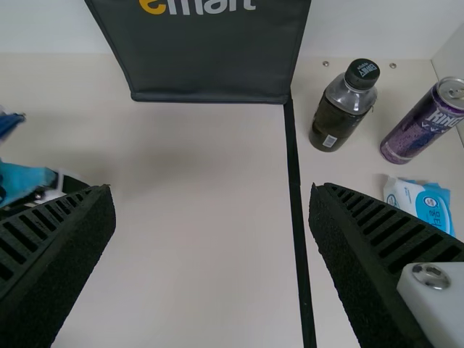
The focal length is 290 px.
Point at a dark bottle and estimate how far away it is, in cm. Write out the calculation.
Pixel: (344, 108)
Endpoints: (324, 89), (362, 118)
Size in pixels = √((362 - 324)² + (118 - 89)²) = 48 px
Real size ≈ 6.9 cm
Distance from the camera = focal length · real size / size in pixels = 290 · 6.9 / 48 = 41.7 cm
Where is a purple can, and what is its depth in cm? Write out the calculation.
Pixel: (427, 119)
Endpoints: (413, 108), (441, 136)
Size in pixels = √((441 - 413)² + (136 - 108)²) = 40 px
Real size ≈ 5.5 cm
Distance from the camera = focal length · real size / size in pixels = 290 · 5.5 / 40 = 39.9 cm
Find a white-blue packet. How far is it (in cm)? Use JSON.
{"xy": [420, 203], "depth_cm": 40.4}
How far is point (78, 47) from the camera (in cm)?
58.8
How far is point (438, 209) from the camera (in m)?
0.397
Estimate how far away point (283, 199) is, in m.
0.464
